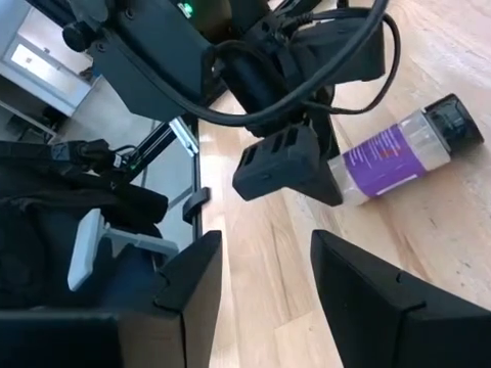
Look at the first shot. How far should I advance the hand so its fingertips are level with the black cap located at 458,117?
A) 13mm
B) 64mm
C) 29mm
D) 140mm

D)

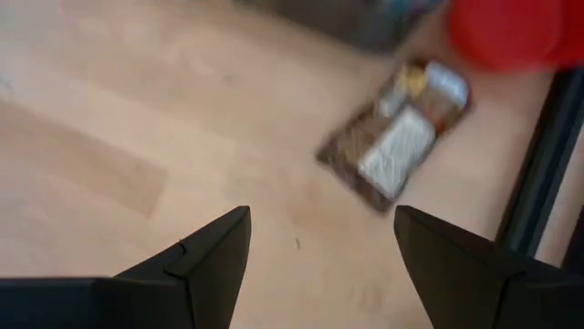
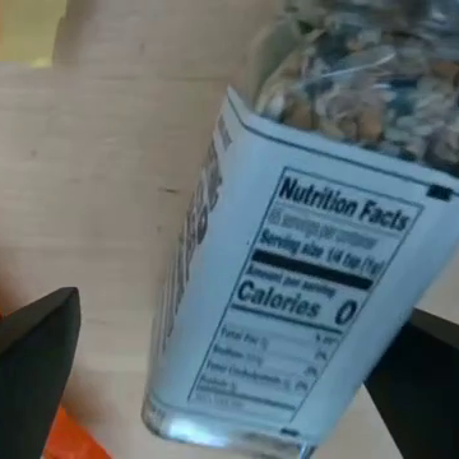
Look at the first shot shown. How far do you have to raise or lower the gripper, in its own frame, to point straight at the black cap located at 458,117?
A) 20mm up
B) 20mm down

A)

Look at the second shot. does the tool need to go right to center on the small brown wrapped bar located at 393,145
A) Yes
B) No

A)

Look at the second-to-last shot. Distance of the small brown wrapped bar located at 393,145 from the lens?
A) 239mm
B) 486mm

A)

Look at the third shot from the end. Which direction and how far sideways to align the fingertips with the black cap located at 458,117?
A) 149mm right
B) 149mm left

A)

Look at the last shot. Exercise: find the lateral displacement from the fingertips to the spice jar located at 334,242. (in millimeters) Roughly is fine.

18mm right

